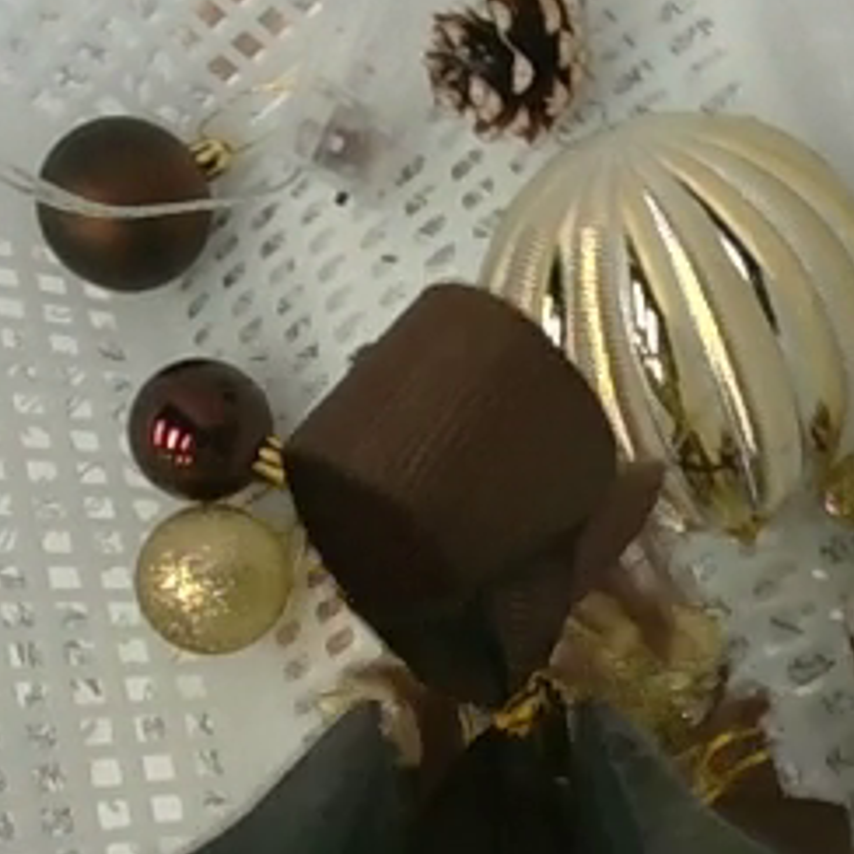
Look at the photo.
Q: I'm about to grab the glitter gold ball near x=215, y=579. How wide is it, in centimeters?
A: 3.7 centimeters
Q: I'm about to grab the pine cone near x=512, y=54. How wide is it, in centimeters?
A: 3.4 centimeters
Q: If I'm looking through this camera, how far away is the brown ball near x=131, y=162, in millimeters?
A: 363 millimeters
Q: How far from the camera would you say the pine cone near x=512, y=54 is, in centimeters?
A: 30.5 centimeters
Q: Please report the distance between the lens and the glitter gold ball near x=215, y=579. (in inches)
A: 13.1 inches
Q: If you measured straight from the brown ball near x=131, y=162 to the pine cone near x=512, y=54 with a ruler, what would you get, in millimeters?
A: 116 millimeters
